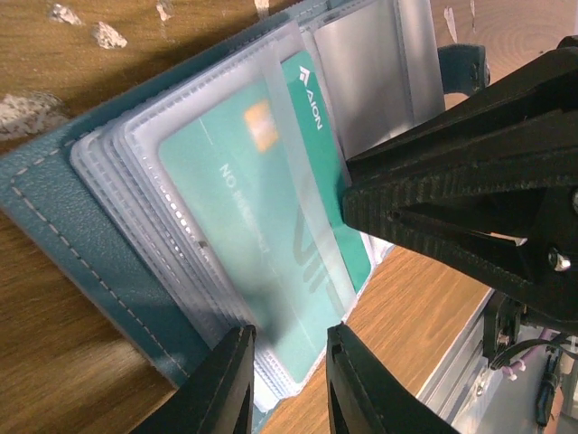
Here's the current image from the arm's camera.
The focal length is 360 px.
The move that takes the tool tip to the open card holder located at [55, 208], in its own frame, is 4.3 cm left, 4.7 cm up and 1.3 cm back.
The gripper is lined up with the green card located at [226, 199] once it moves 1.5 cm left and 4.1 cm up.
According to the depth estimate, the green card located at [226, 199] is 8.1 cm from the camera.
